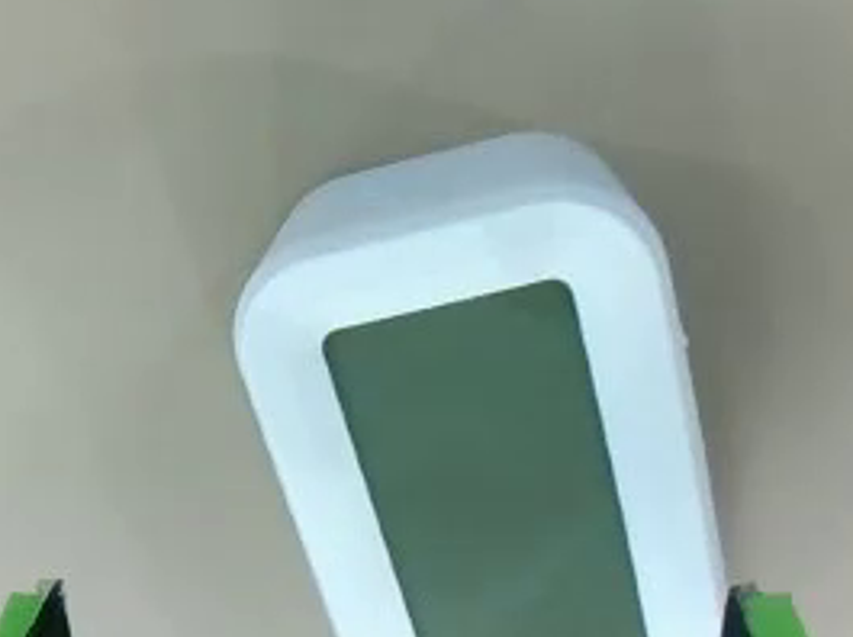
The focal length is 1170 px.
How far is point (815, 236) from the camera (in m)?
0.215
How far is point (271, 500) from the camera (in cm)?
24.9
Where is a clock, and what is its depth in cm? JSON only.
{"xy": [490, 480], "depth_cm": 19.0}
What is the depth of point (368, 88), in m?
0.216
